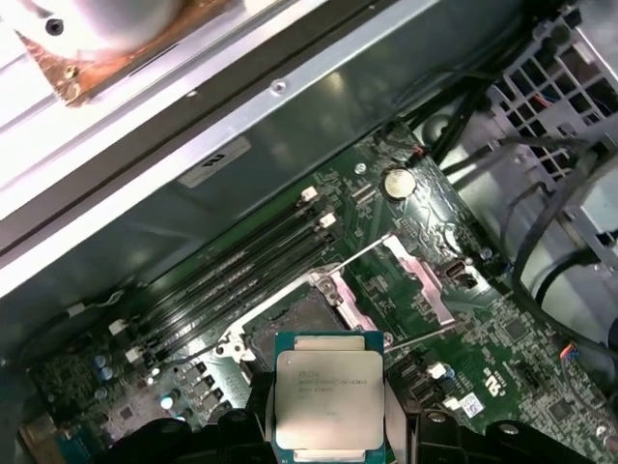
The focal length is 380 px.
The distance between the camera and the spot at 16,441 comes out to 219 mm.
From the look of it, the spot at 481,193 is 272 mm from the camera.
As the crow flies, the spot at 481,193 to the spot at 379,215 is 79 mm.
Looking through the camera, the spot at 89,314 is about 234 mm away.
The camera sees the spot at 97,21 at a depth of 257 mm.
